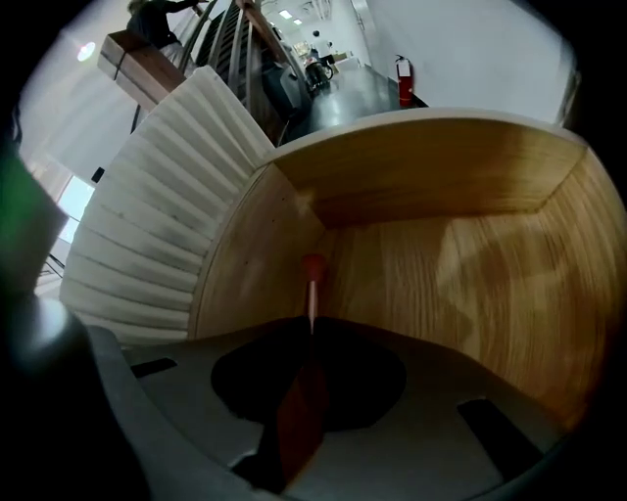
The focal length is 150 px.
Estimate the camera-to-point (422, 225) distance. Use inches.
4.8

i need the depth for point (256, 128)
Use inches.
3.2

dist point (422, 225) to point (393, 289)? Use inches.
2.7

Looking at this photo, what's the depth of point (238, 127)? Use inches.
2.8

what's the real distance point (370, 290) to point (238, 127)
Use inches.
6.4

